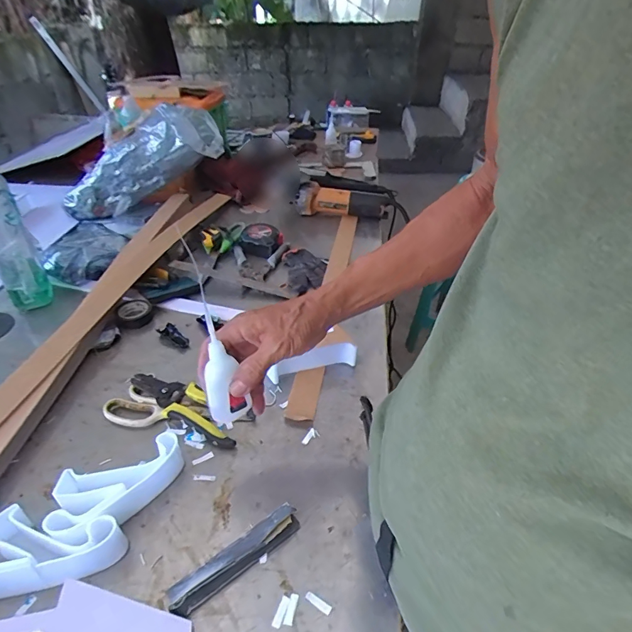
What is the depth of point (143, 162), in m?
0.922
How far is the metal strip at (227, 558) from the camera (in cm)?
40.8
